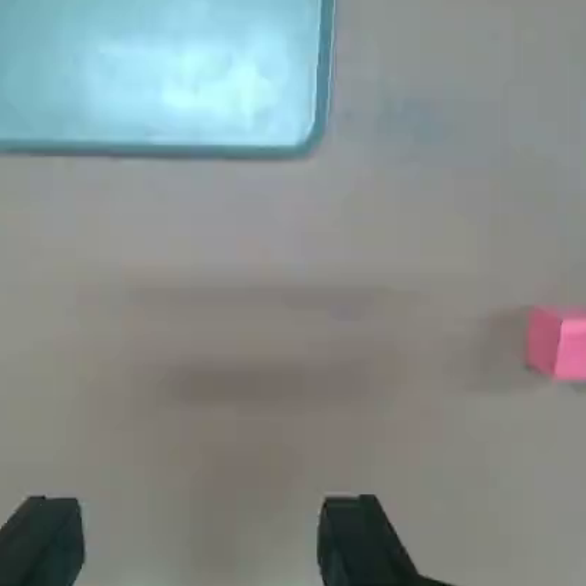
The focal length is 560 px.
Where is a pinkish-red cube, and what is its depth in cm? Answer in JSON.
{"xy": [566, 335], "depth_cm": 51.3}
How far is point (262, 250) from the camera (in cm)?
54.5
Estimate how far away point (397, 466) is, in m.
0.61
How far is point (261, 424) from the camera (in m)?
0.59
